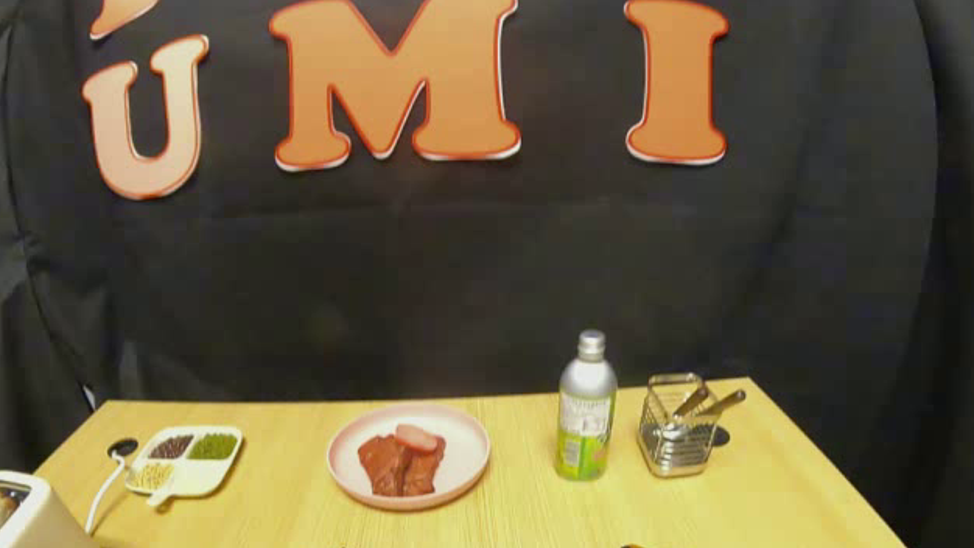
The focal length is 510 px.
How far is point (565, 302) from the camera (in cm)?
77.8
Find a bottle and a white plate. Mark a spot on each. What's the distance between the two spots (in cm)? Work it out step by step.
Bottle: pixel (587, 386), depth ≈ 52.6 cm
White plate: pixel (434, 418), depth ≈ 72.1 cm
Offset across the image ≈ 19.2 cm
Depth offset = 72.1 - 52.6 = 19.5 cm
Straight-line distance = sqrt(offset across the image^2 + depth offset^2) = sqrt(19.2^2 + 19.5^2) = 27.4 cm
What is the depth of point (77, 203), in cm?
73.4
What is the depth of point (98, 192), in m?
0.722
